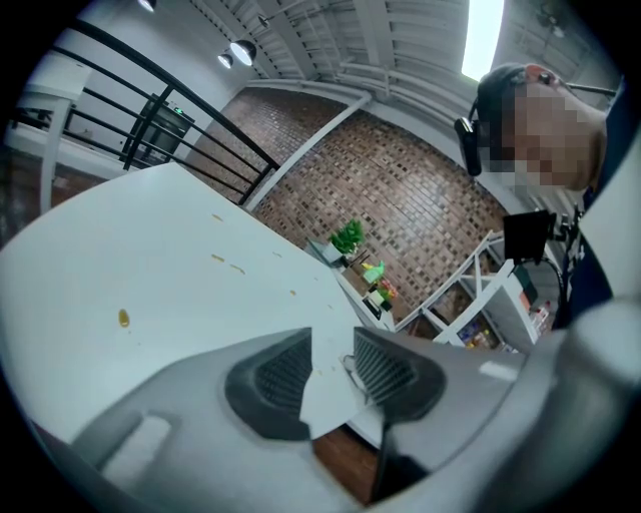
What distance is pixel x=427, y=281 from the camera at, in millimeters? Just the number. 1148
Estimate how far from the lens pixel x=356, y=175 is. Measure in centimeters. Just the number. 146.5
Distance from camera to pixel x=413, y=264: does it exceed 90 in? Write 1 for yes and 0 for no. 0
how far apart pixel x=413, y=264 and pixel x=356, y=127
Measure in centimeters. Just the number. 171.3
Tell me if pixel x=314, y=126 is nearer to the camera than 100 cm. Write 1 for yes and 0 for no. 0
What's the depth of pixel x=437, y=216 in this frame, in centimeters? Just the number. 117.0
